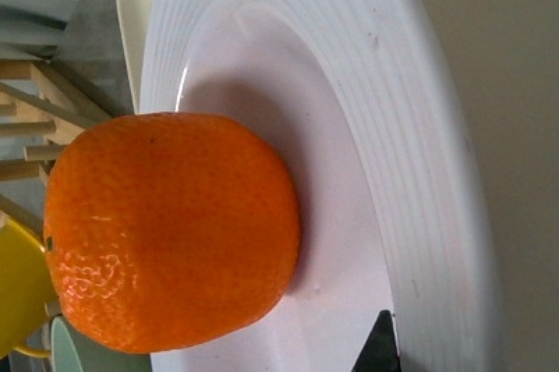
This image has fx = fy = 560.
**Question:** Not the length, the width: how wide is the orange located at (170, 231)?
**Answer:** About 63 millimetres, judging by the image.

